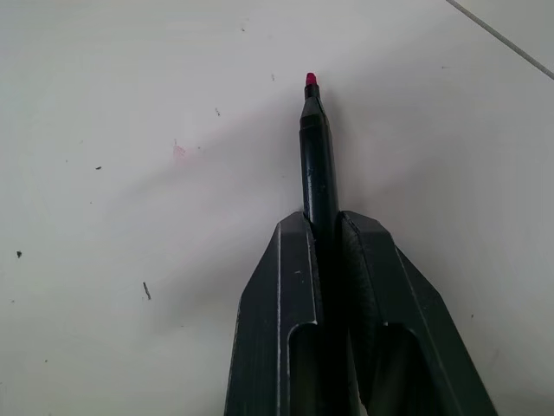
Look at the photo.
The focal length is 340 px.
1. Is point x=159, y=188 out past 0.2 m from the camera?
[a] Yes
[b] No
[b]
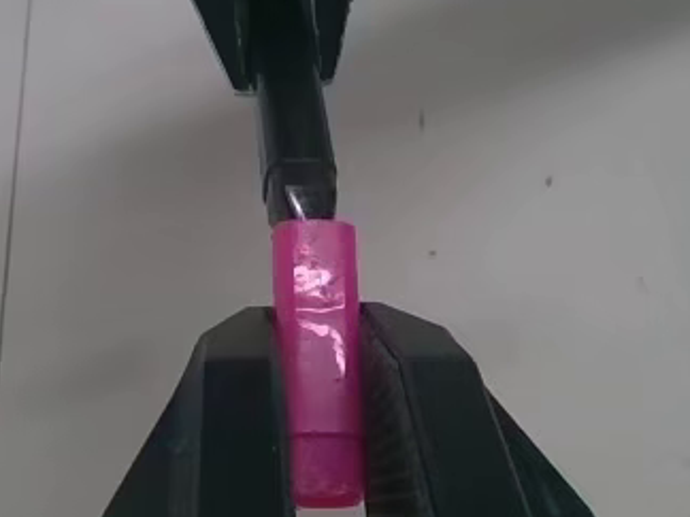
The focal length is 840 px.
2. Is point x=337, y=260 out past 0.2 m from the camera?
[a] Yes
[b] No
[b]
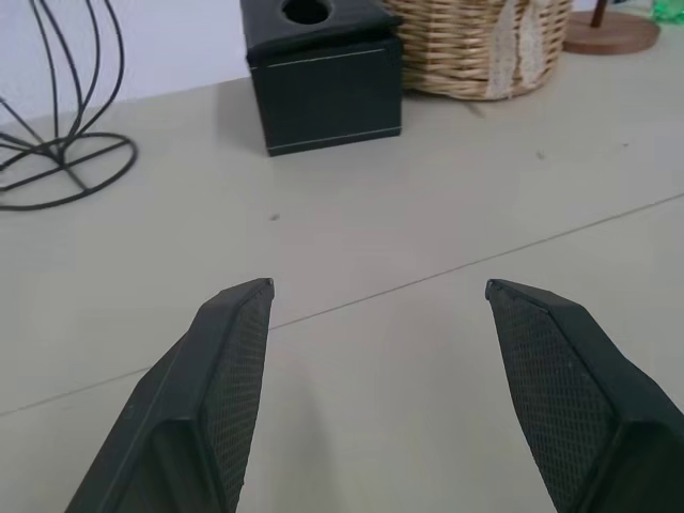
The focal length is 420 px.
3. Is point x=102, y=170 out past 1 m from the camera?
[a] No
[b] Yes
[a]
